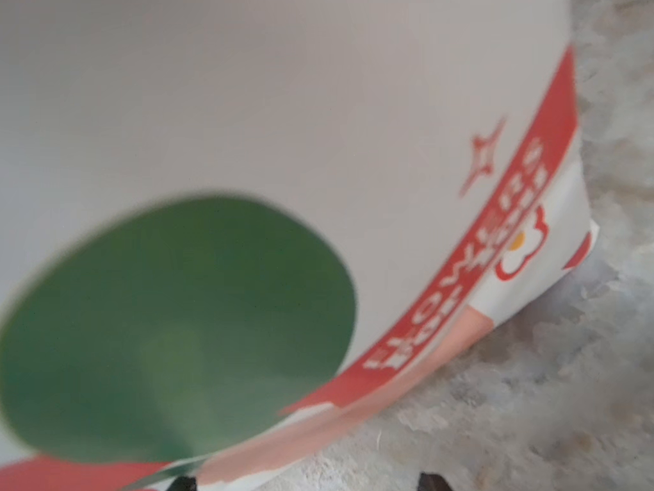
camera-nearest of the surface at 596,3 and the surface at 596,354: the surface at 596,354
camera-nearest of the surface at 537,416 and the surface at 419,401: the surface at 537,416
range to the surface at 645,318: 4.5 in
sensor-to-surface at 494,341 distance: 5.3 in
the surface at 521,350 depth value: 5.1 in
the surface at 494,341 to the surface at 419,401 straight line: 1.2 in
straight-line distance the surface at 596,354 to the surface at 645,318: 0.6 in
